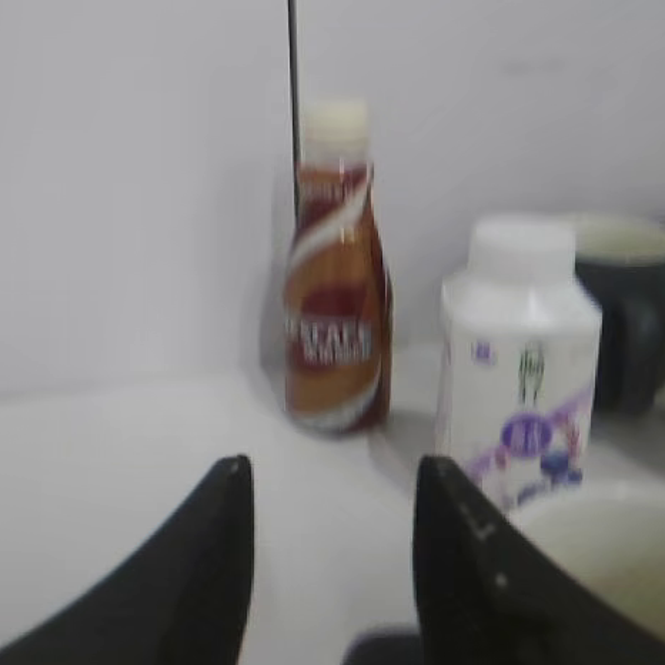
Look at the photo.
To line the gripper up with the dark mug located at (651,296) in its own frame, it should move 6.4 inches to the right and 1.7 inches down.
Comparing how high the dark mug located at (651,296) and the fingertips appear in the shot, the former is higher.
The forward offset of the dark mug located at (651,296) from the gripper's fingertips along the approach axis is 9.1 inches.
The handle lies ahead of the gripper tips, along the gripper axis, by 8.2 inches.
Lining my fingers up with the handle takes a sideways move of 5.8 inches to the right.
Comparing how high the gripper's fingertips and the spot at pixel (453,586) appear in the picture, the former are higher.
